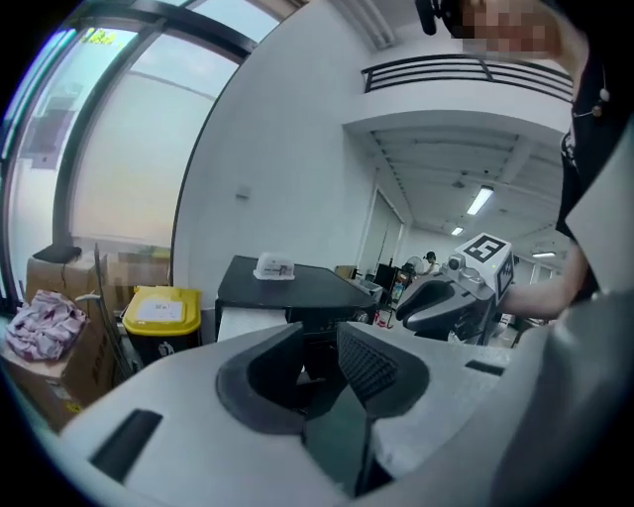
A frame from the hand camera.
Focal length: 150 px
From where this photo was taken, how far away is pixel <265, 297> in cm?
approx. 41 centimetres
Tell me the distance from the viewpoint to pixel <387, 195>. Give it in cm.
approx. 293 centimetres
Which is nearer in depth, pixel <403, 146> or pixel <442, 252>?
pixel <403, 146>
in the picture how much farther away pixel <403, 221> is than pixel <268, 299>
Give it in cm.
approx. 396 centimetres
